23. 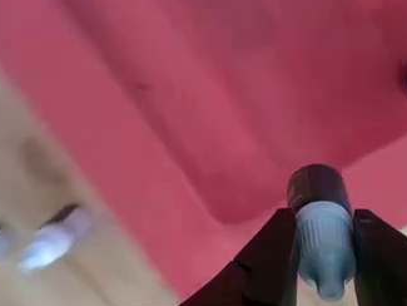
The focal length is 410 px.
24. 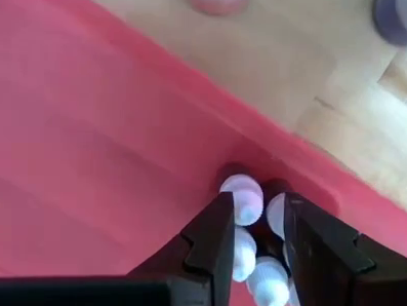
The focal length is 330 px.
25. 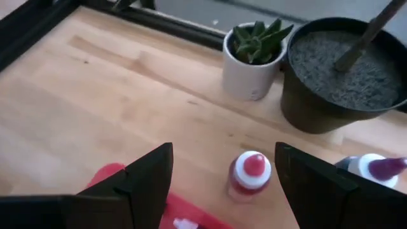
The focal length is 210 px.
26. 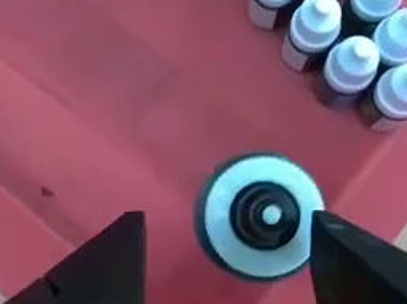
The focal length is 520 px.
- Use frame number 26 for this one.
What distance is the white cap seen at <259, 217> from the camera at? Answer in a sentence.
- The camera sees the white cap seen at <259, 217> at a depth of 4.7 inches.
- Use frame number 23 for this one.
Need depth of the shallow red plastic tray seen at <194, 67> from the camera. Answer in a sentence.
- Relative to the camera, the shallow red plastic tray seen at <194, 67> sits at a depth of 8.6 inches.
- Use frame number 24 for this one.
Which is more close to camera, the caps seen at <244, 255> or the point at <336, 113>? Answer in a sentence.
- The caps seen at <244, 255> and the point at <336, 113> differ in depth, and the closer of them is the caps seen at <244, 255>.
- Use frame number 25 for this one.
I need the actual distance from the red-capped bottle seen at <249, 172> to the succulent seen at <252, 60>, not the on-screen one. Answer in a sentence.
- The 3D distance between the red-capped bottle seen at <249, 172> and the succulent seen at <252, 60> comes to 5.1 inches.
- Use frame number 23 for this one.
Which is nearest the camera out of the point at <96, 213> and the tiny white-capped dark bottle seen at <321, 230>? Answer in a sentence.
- Of the two, the point at <96, 213> and the tiny white-capped dark bottle seen at <321, 230>, the one nearest the camera is the tiny white-capped dark bottle seen at <321, 230>.
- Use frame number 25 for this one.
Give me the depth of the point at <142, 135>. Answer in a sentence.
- Measured from the camera, the point at <142, 135> is 10.9 inches away.
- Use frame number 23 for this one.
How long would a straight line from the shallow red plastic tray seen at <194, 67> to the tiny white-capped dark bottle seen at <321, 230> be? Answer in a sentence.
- Going straight from the shallow red plastic tray seen at <194, 67> to the tiny white-capped dark bottle seen at <321, 230> covers 5.7 inches.
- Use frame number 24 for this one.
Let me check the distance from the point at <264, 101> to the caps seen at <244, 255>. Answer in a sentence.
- The 3D distance between the point at <264, 101> and the caps seen at <244, 255> comes to 2.8 inches.
